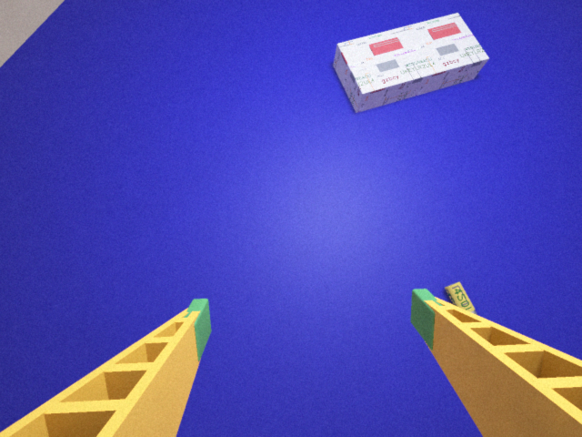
**Question:** In the wrist camera, up or down from the end effector centerline, how far is the box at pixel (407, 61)? Round it.
**Answer:** Shift 8 inches up to line up.

**Question:** how far forward must the claw go to be level with the box
Round it.
**Answer:** 14 inches in the pointing direction.

**Question:** Looking at the gripper, is the box off to its left or its right?
**Answer:** Going by the photo, right.

**Question:** where's pixel (426, 351) from the tool tip, lateral vertical and depth
Round it.
**Answer:** 6 inches to the right, 6 inches down and 7 inches forward to reach pixel (426, 351).

**Question:** whats the distance gripper tips -> the battery
Round it.
**Answer:** The battery is 11 inches away.

